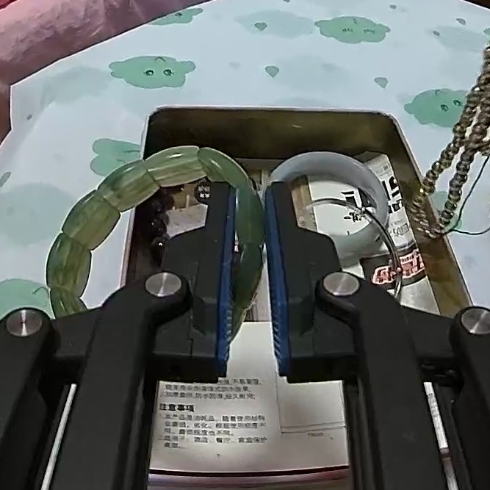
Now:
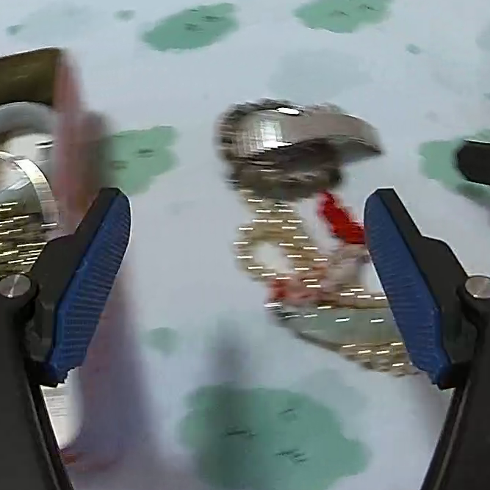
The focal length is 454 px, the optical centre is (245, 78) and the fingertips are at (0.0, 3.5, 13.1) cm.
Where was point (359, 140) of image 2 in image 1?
out of view
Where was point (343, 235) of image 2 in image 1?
out of view
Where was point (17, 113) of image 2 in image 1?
[331, 162]
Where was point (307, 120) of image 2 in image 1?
out of view
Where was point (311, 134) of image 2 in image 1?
out of view
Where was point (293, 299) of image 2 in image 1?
out of view
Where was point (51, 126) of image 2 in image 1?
[360, 179]
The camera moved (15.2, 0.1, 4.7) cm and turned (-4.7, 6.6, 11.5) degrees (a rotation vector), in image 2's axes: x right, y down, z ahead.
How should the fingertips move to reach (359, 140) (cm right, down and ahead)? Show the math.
Match in image 1: out of view, so can't triangulate
Depth by eye: about 21.2 cm
Right of the camera: about 5.5 cm
Down from the camera: about 3.0 cm
Offset = (right, down, depth) - fingertips = (5.5, 3.0, 21.2) - (0.0, 3.5, 13.1) = (5.5, -0.5, 8.1) cm
Would the fingertips close on that exact spot? no
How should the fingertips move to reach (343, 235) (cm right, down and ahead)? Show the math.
Match in image 1: out of view, so can't triangulate
Depth by eye: about 18.1 cm
Right of the camera: about 4.2 cm
Down from the camera: about 6.7 cm
Offset = (right, down, depth) - fingertips = (4.2, 6.7, 18.1) - (0.0, 3.5, 13.1) = (4.2, 3.2, 5.0) cm
Would the fingertips close on that exact spot? no
